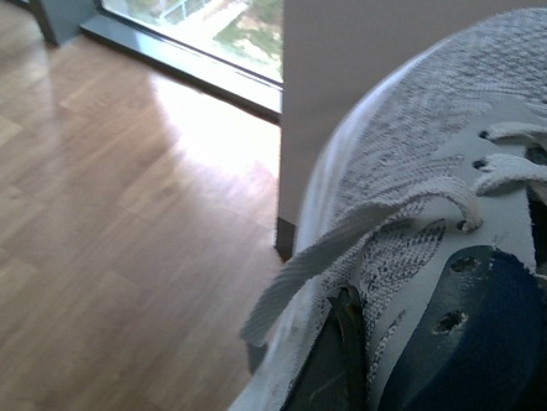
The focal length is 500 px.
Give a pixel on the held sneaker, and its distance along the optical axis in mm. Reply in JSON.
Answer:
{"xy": [468, 139], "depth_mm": 120}

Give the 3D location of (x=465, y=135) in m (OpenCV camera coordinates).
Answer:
(0.049, -0.018, 0.122)

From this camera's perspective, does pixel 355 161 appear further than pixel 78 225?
No

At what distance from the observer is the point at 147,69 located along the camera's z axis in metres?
1.359

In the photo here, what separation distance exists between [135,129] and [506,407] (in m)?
1.232

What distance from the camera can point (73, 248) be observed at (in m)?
1.011

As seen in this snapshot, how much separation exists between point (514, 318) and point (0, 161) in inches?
49.52

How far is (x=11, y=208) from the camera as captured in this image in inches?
42.03

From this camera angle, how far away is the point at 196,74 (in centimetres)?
130.8

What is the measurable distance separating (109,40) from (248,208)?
68.8cm

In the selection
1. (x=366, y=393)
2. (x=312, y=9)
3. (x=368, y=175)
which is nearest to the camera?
(x=366, y=393)

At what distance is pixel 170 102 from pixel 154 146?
6.37 inches

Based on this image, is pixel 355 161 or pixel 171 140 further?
pixel 171 140

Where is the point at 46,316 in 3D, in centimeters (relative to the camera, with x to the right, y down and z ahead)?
(-40.5, 19.8, 92.4)

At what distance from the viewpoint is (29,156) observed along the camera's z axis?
3.793 ft

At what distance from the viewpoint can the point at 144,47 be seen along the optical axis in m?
1.372

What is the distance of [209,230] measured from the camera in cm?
104.1

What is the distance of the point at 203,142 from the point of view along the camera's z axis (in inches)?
47.14
